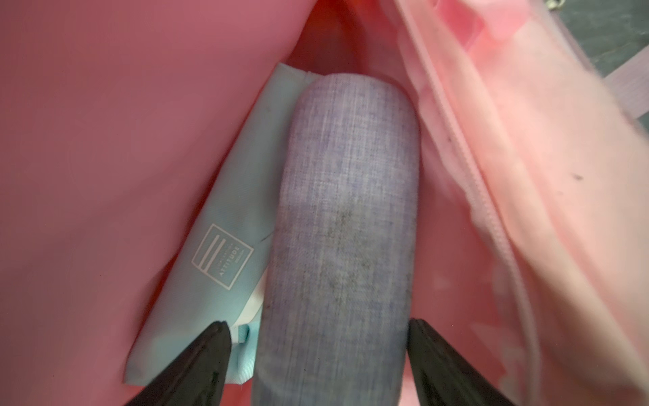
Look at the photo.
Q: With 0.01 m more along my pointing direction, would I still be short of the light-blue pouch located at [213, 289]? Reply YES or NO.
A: YES
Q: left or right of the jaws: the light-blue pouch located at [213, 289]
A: left
